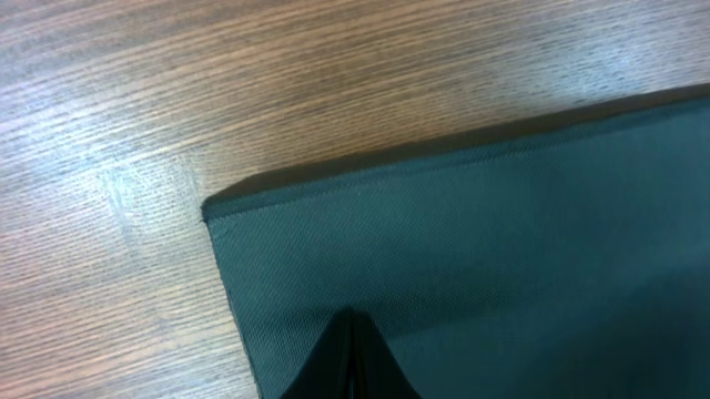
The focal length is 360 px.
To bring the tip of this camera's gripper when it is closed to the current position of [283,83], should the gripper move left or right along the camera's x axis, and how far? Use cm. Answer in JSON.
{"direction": "left", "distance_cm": 3.2}

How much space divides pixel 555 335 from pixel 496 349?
0.71 inches

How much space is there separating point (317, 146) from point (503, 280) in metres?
0.104

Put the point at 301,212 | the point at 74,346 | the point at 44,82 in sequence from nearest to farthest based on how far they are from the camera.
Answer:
1. the point at 301,212
2. the point at 44,82
3. the point at 74,346

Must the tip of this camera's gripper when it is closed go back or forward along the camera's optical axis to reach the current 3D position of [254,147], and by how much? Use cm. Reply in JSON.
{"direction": "forward", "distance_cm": 7.3}

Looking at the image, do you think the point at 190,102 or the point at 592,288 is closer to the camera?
the point at 592,288

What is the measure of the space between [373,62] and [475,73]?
0.050m

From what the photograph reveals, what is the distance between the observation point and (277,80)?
16.4 centimetres

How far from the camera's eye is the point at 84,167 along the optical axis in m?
0.163

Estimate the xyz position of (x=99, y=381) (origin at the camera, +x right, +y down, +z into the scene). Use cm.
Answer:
(-13.0, 9.2, 18.1)

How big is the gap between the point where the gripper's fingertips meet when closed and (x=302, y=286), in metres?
0.017

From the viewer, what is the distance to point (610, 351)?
0.107 meters

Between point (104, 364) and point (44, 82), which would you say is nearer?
point (44, 82)

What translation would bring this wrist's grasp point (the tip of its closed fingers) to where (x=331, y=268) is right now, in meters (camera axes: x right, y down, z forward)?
(-0.005, -0.016, 0.001)

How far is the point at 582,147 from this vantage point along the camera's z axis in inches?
3.74

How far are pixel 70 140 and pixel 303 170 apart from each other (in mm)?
105

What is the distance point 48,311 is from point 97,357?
32 mm

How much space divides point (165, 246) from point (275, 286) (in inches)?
4.11

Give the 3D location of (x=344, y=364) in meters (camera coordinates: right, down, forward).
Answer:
(-0.002, 0.031, 0.067)

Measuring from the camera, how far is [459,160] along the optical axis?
0.094 m

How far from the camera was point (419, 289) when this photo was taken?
0.098m

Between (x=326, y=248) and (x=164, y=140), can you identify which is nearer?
(x=326, y=248)

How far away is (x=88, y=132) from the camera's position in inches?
6.33

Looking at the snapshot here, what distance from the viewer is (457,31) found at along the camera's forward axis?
0.168 meters

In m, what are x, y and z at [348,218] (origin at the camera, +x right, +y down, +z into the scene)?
(-0.002, 0.005, 0.094)

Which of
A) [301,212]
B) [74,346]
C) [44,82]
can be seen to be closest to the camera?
[301,212]

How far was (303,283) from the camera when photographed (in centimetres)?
9.6
